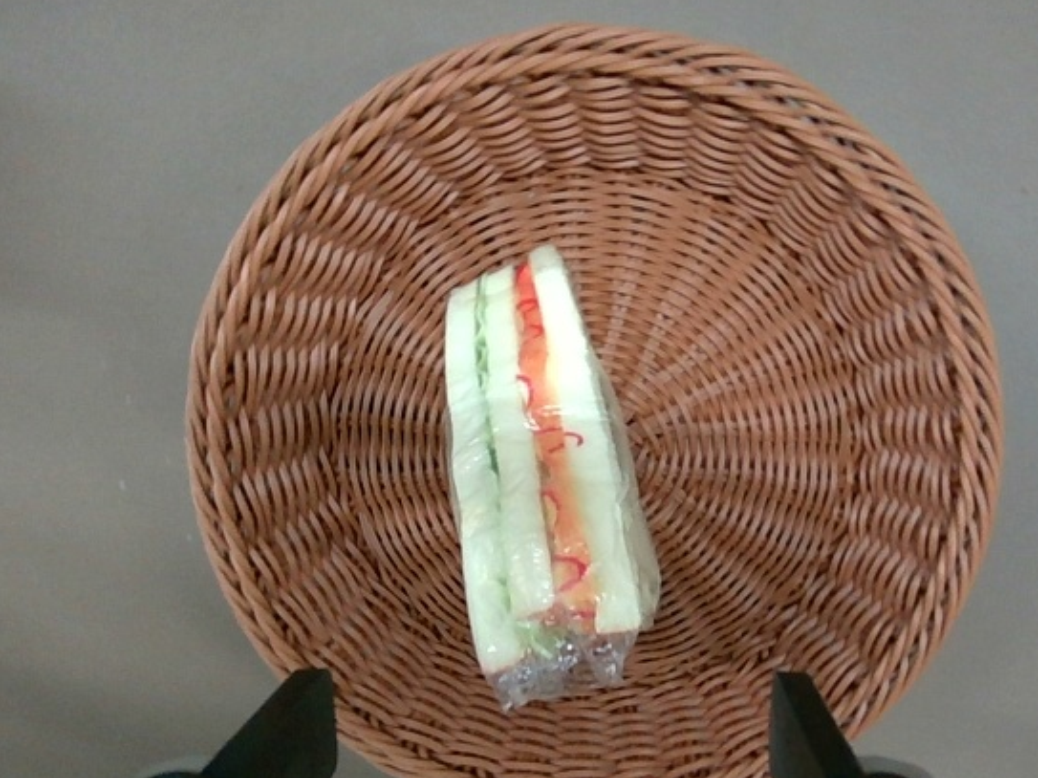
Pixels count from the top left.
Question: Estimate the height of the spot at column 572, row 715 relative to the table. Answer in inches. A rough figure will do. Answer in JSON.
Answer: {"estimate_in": 1}

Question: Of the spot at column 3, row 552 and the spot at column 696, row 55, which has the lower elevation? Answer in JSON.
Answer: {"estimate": "spot at column 3, row 552"}

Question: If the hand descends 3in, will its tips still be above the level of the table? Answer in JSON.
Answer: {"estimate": true}

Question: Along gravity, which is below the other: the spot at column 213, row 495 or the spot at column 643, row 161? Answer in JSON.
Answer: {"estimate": "spot at column 643, row 161"}

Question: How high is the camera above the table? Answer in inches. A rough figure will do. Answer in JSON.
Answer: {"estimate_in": 12}

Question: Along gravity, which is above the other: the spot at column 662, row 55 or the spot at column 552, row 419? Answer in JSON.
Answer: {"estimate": "spot at column 552, row 419"}

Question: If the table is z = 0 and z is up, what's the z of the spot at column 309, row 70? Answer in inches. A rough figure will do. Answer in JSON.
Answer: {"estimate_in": 0}

